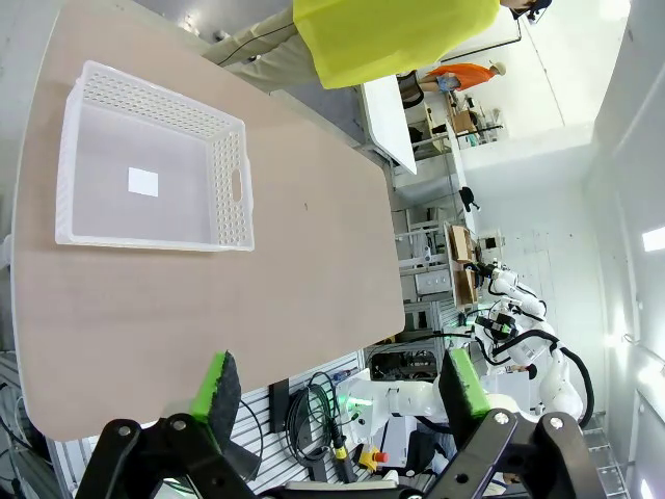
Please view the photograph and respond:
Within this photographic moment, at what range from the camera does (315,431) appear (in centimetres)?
96.5

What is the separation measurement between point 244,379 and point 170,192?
1.052 feet

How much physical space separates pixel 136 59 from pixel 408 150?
1.528 m

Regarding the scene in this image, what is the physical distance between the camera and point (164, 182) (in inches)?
19.95

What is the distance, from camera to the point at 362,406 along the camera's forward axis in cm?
112.0

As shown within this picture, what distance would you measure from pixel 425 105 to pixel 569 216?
249.8 cm

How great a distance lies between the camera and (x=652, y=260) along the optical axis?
97.00 inches

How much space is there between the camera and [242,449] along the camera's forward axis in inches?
28.14

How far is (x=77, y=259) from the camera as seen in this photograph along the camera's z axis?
0.372 m

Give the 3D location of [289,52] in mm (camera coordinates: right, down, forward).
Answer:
(-154, -726, 1214)

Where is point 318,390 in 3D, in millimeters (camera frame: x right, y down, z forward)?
(-39, 379, 1009)

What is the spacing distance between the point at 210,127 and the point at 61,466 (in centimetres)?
58.5

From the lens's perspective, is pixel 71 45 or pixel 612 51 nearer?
pixel 71 45

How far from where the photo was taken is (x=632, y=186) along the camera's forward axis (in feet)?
8.780

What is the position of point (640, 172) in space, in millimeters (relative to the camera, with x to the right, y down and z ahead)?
(2657, -713, 2407)

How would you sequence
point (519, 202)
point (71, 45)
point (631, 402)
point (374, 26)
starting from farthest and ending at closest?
point (519, 202), point (631, 402), point (374, 26), point (71, 45)

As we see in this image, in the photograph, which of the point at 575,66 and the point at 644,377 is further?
the point at 575,66

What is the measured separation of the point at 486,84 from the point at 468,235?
265.0 cm

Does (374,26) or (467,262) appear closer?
(374,26)

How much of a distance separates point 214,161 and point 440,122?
4.431 metres

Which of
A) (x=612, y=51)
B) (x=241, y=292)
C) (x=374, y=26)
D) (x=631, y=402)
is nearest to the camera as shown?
(x=241, y=292)

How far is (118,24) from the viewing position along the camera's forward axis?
1.422 feet

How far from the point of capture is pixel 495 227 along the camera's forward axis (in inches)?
197.58
